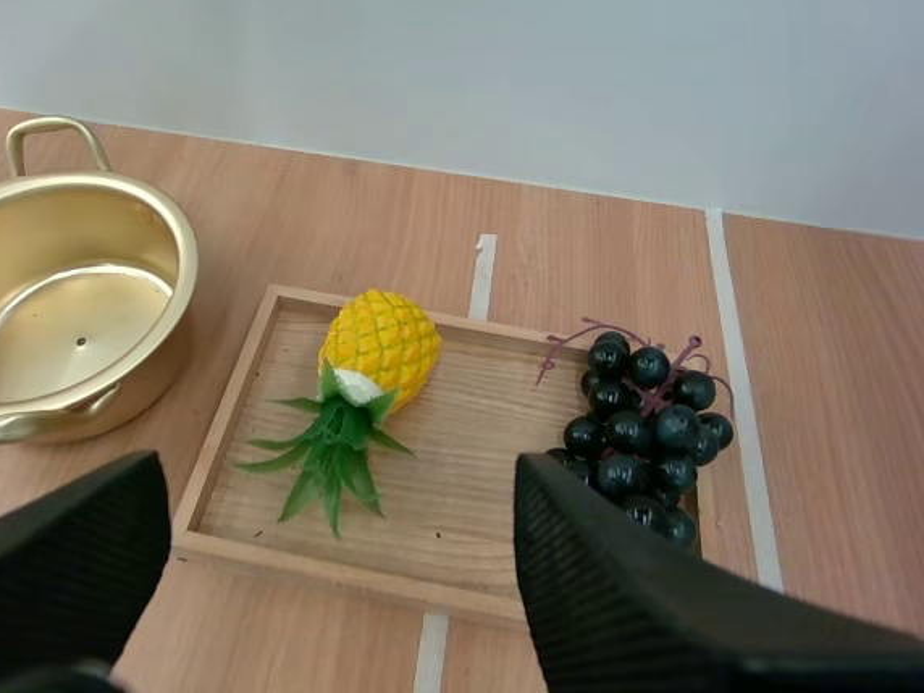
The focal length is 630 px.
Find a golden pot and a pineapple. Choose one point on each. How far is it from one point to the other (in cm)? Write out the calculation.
Golden pot: pixel (42, 289), depth ≈ 39.7 cm
Pineapple: pixel (380, 349), depth ≈ 31.2 cm
Gap in the image plane ≈ 22.2 cm
Depth gap = 39.7 - 31.2 = 8.5 cm
Distance = √(gap in the image plane² + depth gap²) = √(22.2² + 8.5²) = 23.8 cm
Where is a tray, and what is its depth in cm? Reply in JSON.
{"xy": [441, 556], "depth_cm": 31.0}
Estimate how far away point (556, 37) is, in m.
0.382
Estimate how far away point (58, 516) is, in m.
0.084
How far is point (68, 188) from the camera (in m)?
0.366
